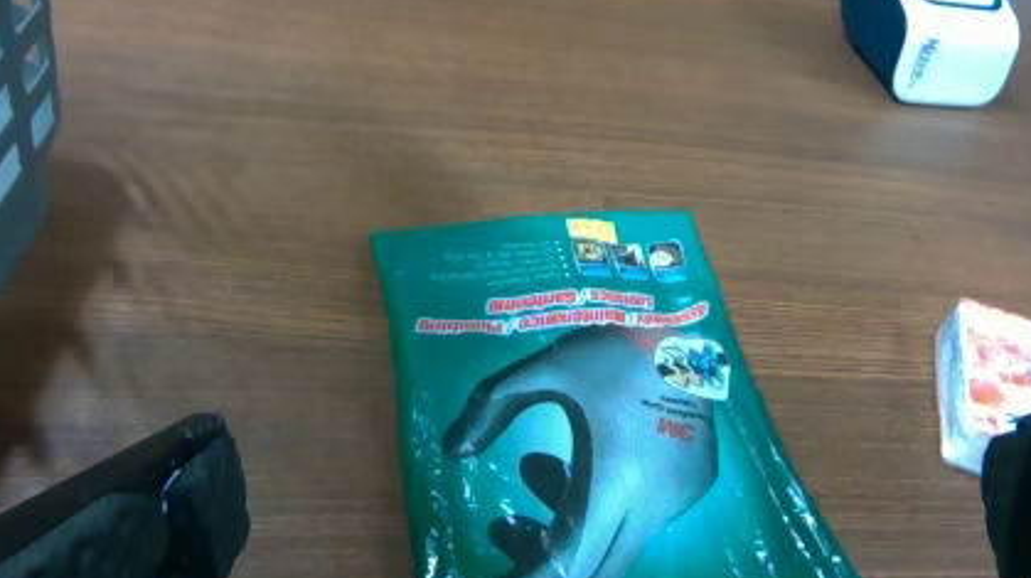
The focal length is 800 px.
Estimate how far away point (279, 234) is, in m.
0.328
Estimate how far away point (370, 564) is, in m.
0.233
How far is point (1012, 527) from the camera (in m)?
0.095
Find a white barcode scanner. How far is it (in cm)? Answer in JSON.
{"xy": [928, 13], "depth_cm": 50.5}
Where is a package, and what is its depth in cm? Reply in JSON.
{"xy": [606, 495], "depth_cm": 24.6}
